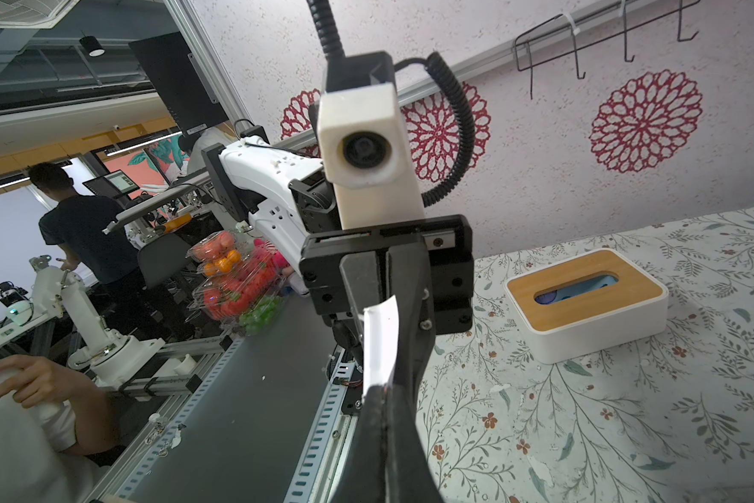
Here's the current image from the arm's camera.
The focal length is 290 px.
Operator: The gripper needs to line up with the wooden lid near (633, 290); what side-to-side move does that take in millimeters?
Robot: 334 right
Operator: How far must I push the gripper forward so the fingertips line up with the wooden lid in millimeters?
Robot: 262
